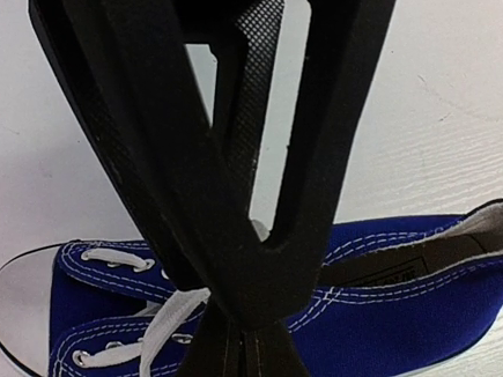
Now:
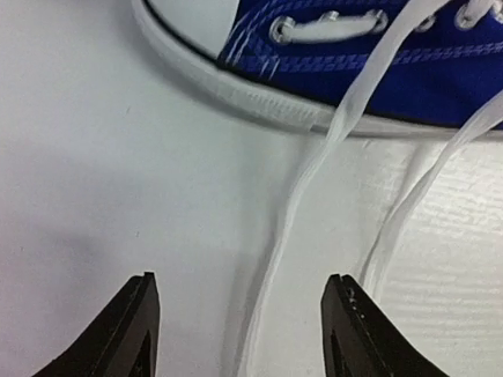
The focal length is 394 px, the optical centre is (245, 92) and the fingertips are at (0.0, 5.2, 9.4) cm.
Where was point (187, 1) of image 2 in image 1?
[19, 337]
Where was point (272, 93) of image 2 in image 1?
out of view
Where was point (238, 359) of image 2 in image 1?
out of view
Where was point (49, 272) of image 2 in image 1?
out of view
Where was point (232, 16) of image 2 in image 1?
[47, 350]
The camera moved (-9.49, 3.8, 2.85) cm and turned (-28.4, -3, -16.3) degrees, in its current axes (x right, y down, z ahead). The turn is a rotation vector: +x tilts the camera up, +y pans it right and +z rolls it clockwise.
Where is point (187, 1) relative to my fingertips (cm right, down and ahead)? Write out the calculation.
Match in image 1: (19, 337)
Lens distortion: too large to triangulate
Depth: about 14.9 cm
Right of the camera = (x - centre x) * depth / focal length = (187 - 245) * 14.9 / 394 = -2.2 cm
Down from the camera = (y - centre y) * depth / focal length = (1 - 92) * 14.9 / 394 = -3.4 cm
From the fingertips = (right, down, depth) - fingertips = (-2.2, -3.4, 14.9) - (0.0, 5.2, 9.4) = (-2.2, -8.6, 5.5) cm
Would closing now pinch that exact spot? no
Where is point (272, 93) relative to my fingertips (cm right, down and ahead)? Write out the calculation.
Match in image 1: out of view, so can't triangulate
Depth: about 14.8 cm
Right of the camera = (x - centre x) * depth / focal length = (272 - 245) * 14.8 / 394 = 1.0 cm
Down from the camera = (y - centre y) * depth / focal length = (93 - 92) * 14.8 / 394 = 0.0 cm
From the fingertips = (right, down, depth) - fingertips = (1.0, 0.0, 14.8) - (0.0, 5.2, 9.4) = (1.0, -5.2, 5.4) cm
Would closing now pinch that exact spot? no
